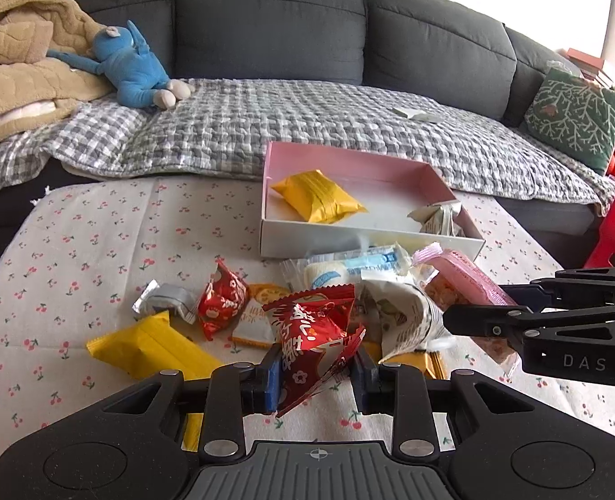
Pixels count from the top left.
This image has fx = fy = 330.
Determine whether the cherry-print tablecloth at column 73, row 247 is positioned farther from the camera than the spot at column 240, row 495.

yes

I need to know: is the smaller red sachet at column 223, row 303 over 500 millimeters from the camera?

no

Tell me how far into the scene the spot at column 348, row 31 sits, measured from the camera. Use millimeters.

around 862 millimeters

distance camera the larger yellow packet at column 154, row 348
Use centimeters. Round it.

around 20 centimeters

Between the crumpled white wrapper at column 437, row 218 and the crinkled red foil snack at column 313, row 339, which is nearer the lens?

the crinkled red foil snack

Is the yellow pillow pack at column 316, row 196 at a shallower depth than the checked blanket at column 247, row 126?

yes

